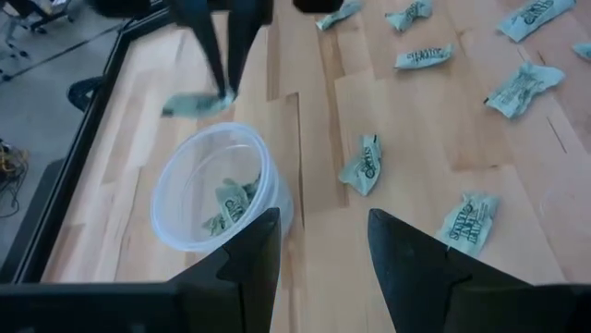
Measured against the claw, the translucent whitish cup located at (224, 153) lies left.
To line the gripper up with the pale green Stevia sachet located at (429, 56), it should move twelve centimetres right and six centimetres up.
The approach depth from the fingertips to the pale green Stevia sachet located at (429, 56) is about twenty-two centimetres.
